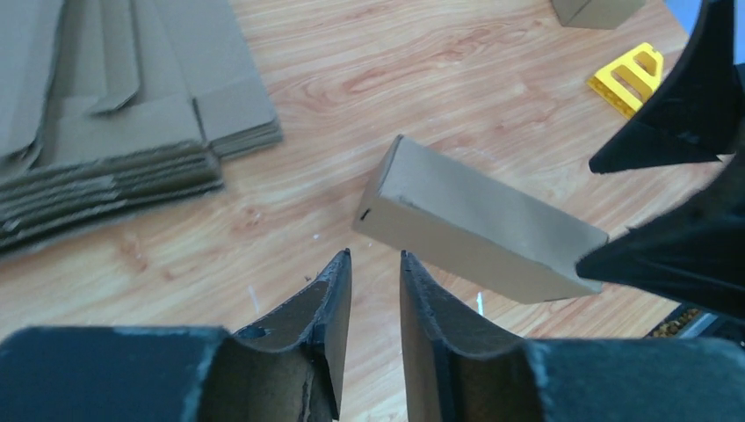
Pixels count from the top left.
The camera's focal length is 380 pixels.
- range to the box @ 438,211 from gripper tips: 4.6 in
